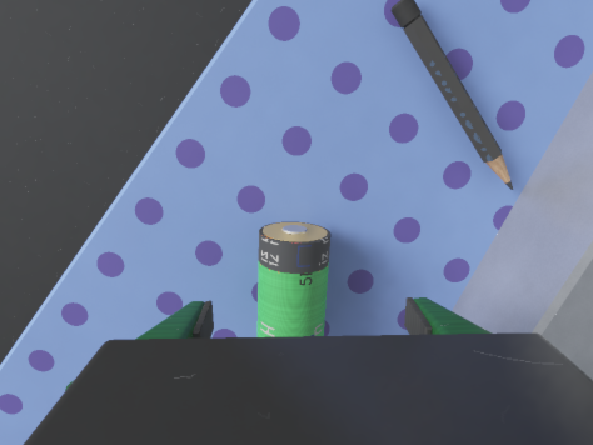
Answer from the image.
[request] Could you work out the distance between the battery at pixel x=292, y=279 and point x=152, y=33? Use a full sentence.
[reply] From the battery at pixel x=292, y=279 to point x=152, y=33 it is 979 mm.
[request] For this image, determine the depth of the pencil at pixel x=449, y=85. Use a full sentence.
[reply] Along the camera's viewing axis, the pencil at pixel x=449, y=85 is 174 mm out.
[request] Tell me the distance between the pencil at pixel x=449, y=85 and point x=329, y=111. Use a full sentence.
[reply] Measured point to point, the pencil at pixel x=449, y=85 and point x=329, y=111 are 53 mm apart.
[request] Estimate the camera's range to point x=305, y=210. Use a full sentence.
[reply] From the look of it, point x=305, y=210 is 196 mm from the camera.
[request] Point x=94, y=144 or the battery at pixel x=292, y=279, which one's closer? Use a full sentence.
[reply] From the camera's viewpoint, the closer of the battery at pixel x=292, y=279 and point x=94, y=144 is the battery at pixel x=292, y=279.
